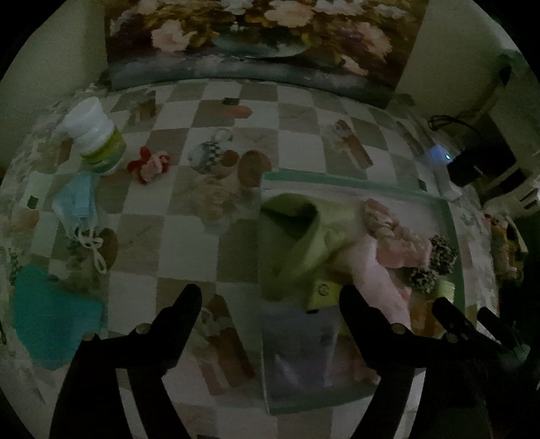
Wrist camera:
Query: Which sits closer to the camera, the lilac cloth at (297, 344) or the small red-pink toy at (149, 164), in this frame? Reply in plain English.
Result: The lilac cloth, it seems.
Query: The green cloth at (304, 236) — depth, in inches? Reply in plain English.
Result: Its depth is about 6.1 inches.
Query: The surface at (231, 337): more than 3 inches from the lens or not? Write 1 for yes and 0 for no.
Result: 1
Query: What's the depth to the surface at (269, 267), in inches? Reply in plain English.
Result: Around 7.9 inches.
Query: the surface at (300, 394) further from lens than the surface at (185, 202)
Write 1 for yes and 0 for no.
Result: 0
